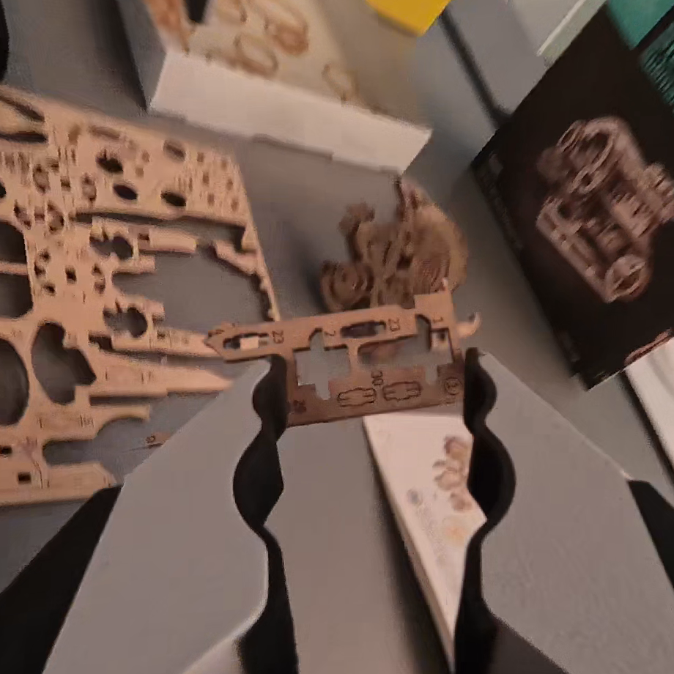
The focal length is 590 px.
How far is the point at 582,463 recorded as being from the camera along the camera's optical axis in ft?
0.302

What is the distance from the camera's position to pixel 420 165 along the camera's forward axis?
42.9 centimetres

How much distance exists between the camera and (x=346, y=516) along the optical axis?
236 millimetres

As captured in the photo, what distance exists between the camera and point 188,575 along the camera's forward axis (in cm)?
7.6

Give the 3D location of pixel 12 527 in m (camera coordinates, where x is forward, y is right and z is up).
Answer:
(0.178, -0.095, -0.058)

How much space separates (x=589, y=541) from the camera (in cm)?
7.6

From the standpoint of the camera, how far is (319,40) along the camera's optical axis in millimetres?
444

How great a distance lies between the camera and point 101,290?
0.236 metres

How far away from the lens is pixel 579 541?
77 millimetres

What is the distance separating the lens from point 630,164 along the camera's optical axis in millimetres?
356
